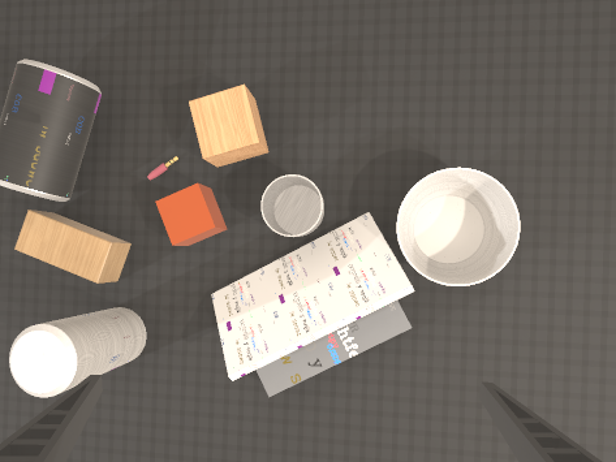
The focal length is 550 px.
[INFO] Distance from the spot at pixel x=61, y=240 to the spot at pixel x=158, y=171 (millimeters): 106 mm
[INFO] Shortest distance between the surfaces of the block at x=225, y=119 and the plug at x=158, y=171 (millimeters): 34 mm
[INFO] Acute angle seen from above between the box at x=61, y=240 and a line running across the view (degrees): 21°
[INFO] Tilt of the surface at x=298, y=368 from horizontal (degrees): 0°
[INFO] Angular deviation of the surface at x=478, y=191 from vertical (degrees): 25°
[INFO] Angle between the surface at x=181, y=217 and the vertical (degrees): 90°
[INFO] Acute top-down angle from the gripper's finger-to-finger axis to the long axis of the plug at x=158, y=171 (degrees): 35°
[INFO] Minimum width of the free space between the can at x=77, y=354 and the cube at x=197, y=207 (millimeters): 80 mm
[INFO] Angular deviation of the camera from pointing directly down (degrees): 6°
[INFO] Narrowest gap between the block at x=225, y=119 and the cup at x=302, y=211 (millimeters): 34 mm
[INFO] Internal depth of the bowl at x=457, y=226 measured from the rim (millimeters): 46 mm
